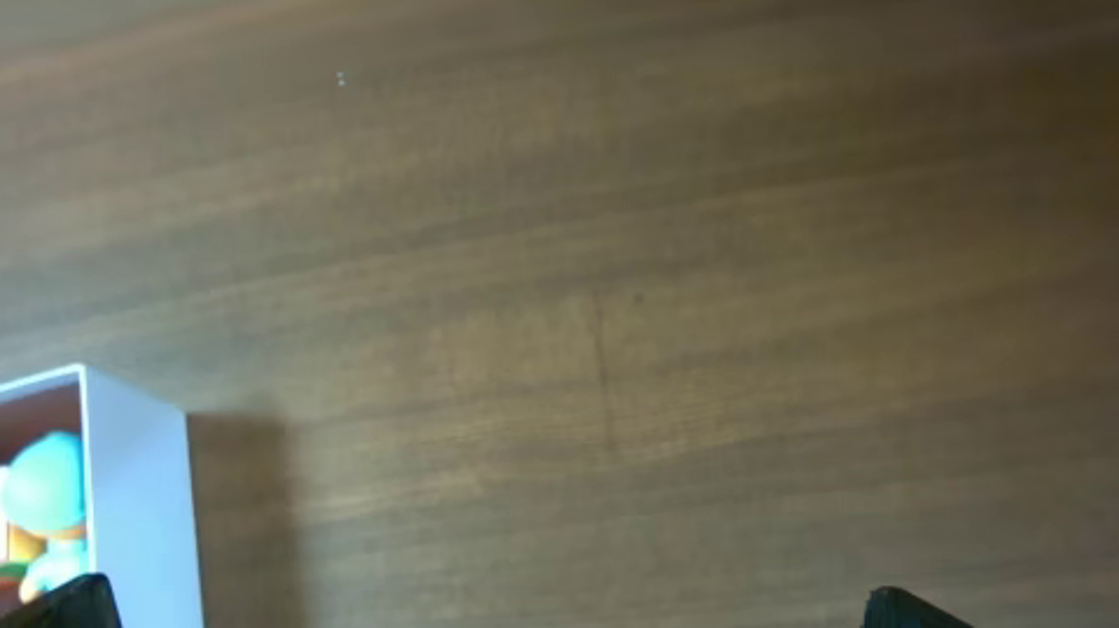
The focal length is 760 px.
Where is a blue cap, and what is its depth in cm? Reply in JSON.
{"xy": [38, 493], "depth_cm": 34.7}
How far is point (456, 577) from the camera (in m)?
0.383
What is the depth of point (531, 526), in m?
0.387
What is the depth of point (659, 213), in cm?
44.0
